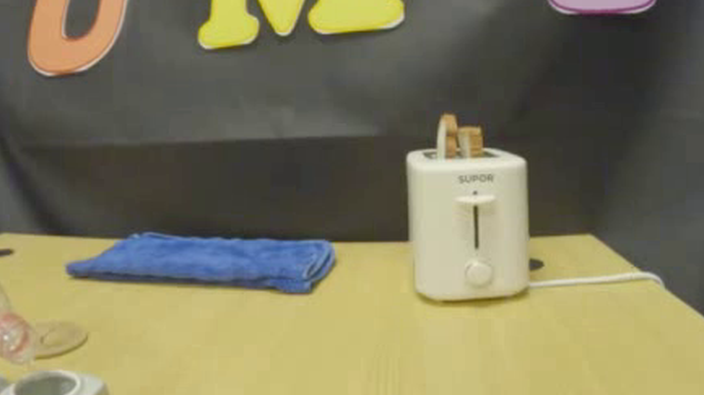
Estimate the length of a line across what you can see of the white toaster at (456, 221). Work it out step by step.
Actual size ≈ 12.9 cm
Edges: (408, 224), (527, 219)
Size in the image = √((527 - 408)² + (224 - 219)²) = 119 px
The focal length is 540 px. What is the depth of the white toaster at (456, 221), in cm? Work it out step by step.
Depth = focal length × actual size / size in the image = 540 × 12.9 / 119 = 58.5 cm
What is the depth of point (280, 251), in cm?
74.2
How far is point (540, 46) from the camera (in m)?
0.730
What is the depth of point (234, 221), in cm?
91.4
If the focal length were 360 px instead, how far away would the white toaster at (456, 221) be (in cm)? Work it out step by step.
Depth = focal length × actual size / size in the image = 360 × 12.9 / 119 = 39.0 cm
